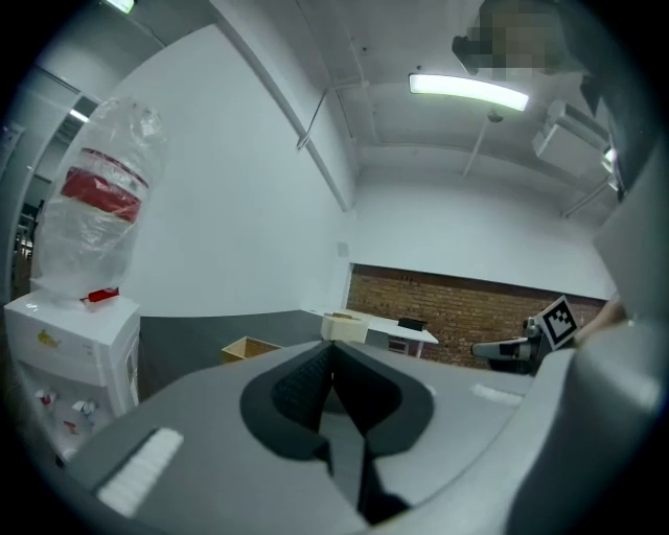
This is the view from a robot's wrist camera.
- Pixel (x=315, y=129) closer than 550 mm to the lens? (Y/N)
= N
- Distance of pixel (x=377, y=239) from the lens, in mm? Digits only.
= 1990
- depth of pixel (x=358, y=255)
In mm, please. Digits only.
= 2041
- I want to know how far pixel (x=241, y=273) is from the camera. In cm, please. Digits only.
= 76.9
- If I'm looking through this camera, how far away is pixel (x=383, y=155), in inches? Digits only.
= 77.6
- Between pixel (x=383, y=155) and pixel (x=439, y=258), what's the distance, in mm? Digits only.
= 1629
